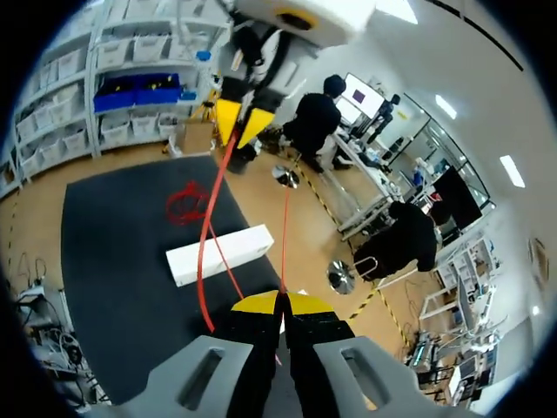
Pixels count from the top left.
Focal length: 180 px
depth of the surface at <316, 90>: 266.2 cm
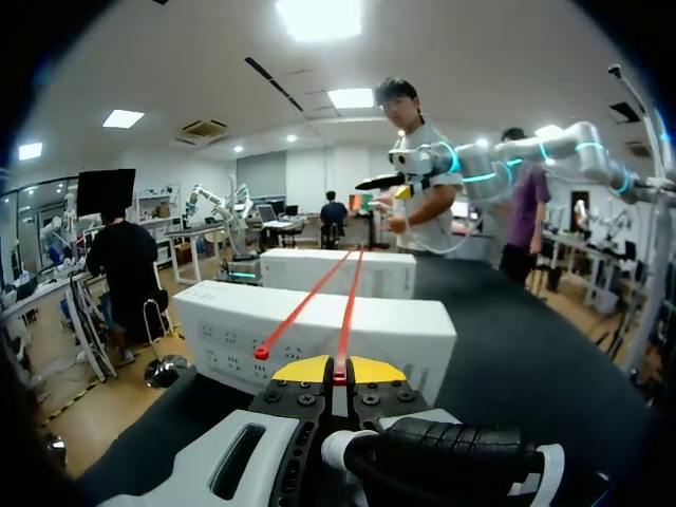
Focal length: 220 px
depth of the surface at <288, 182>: 555.4 cm
